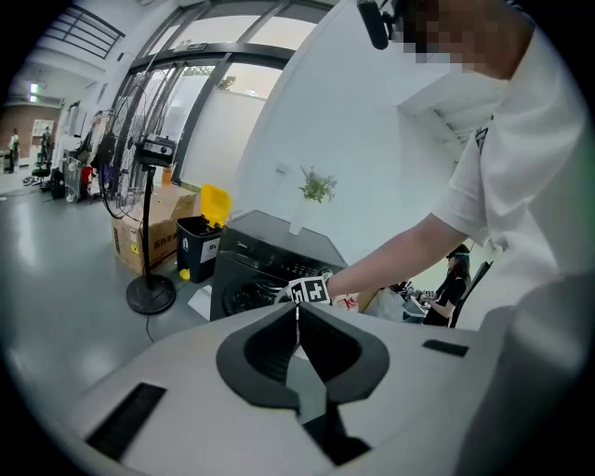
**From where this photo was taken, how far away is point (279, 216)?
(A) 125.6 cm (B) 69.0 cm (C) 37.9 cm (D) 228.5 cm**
(A) 125.6 cm

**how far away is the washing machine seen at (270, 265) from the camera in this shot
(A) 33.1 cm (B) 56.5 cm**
(B) 56.5 cm

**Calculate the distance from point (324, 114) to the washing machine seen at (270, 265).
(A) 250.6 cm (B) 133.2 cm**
(B) 133.2 cm

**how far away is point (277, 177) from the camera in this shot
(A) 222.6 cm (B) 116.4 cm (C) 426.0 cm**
(B) 116.4 cm

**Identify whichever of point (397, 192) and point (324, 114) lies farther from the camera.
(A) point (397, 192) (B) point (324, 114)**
(A) point (397, 192)

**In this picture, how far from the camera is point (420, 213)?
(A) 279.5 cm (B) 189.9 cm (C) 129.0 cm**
(C) 129.0 cm

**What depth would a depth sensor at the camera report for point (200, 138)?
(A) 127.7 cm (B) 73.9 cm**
(A) 127.7 cm

